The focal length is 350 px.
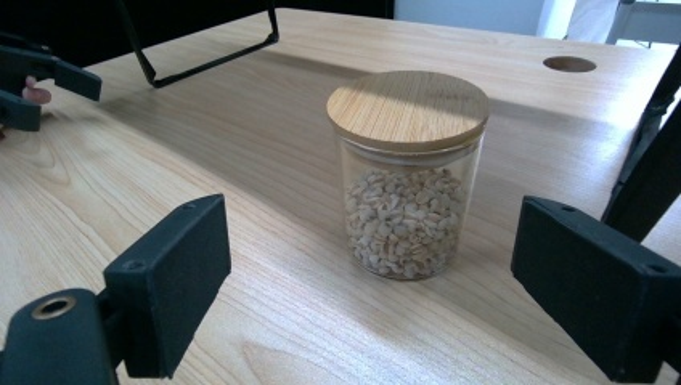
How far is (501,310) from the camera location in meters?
0.157

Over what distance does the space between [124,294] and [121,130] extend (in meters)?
0.326

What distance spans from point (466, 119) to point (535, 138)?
0.550 feet

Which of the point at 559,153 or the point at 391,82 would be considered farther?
the point at 559,153

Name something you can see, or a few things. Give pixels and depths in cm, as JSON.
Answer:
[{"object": "jar", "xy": [407, 180], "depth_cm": 13.5}]

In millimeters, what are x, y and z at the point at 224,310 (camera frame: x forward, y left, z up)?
(169, 56, -57)

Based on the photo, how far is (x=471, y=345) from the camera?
144 mm

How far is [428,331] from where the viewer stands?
0.497ft

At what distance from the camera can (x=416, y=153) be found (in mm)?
125

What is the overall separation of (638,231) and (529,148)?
0.379 feet

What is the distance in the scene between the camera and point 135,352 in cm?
6.6

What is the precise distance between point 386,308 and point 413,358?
0.025 m

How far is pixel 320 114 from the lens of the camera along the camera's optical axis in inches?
12.54

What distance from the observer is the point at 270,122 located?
1.035 ft

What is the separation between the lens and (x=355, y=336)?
0.153 meters

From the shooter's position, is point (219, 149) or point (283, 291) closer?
point (283, 291)

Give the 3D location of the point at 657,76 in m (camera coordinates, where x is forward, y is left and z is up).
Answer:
(0.333, -0.307, 0.112)

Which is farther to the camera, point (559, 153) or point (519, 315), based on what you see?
point (559, 153)
